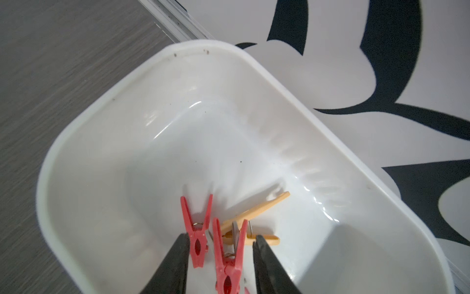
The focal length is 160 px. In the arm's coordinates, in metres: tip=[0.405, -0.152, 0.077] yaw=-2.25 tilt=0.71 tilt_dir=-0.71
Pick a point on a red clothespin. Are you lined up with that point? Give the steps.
Red clothespin: at (198, 239)
Spot straight below the gripper: (225, 224)
Offset right in the picture: about -0.024 m
Offset up in the picture: about -0.010 m
Picture right, in the arm's axes = (cos(yaw), sin(yaw)) = (cos(-2.25), sin(-2.25)) = (-0.628, -0.778)
Picture up, in the arm's axes = (-sin(yaw), cos(yaw)) = (0.778, -0.628)
Move = offset right * picture right + offset up * picture up = -0.024 * (-0.628, -0.778) + (-0.010) * (0.778, -0.628) = (0.007, 0.025) m
Goal = tip + move = (0.405, -0.152) + (0.007, 0.025) = (0.412, -0.127) m
Length of the move = sqrt(0.007^2 + 0.025^2) = 0.026 m
Lined up (within 0.02 m)? 0.026 >= 0.02, so no
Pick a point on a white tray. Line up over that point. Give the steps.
White tray: at (198, 128)
Spot straight below the gripper: (225, 224)
Offset right in the picture: about -0.029 m
Offset up in the picture: about 0.085 m
Picture right, in the arm's axes = (cos(yaw), sin(yaw)) = (cos(-2.25), sin(-2.25)) = (-0.628, -0.778)
Picture up, in the arm's axes = (-sin(yaw), cos(yaw)) = (0.778, -0.628)
Move = offset right * picture right + offset up * picture up = -0.029 * (-0.628, -0.778) + 0.085 * (0.778, -0.628) = (0.084, -0.031) m
Goal = tip + move = (0.405, -0.152) + (0.084, -0.031) = (0.489, -0.183) m
Length of the move = sqrt(0.084^2 + (-0.031)^2) = 0.090 m
Lined up already (within 0.02 m)? 0.090 >= 0.02, so no
